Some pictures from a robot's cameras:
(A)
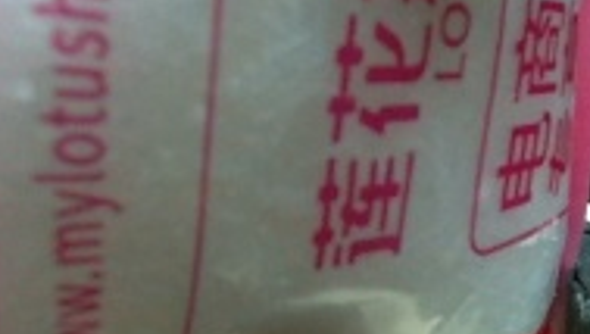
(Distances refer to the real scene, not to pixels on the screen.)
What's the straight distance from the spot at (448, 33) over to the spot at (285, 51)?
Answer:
1.5cm.
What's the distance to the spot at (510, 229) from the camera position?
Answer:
7.2cm.
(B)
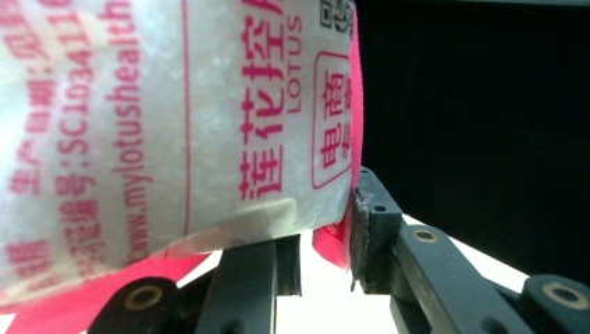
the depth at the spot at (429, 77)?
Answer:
42.8cm.
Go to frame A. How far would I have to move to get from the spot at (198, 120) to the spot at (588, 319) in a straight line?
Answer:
4.9cm.
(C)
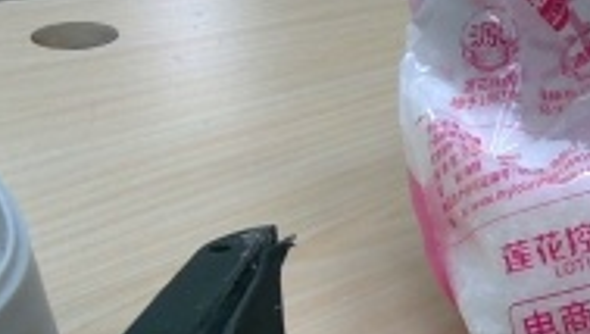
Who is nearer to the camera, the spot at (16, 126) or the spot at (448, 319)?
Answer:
The spot at (448, 319).
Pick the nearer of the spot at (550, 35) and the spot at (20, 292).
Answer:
The spot at (20, 292).
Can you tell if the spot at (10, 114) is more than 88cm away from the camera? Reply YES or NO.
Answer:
NO.
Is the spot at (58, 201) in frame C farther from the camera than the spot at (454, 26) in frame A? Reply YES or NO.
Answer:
YES.
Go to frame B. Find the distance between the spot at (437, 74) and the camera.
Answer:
41.9cm.
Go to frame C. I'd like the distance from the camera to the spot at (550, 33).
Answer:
19.7cm.
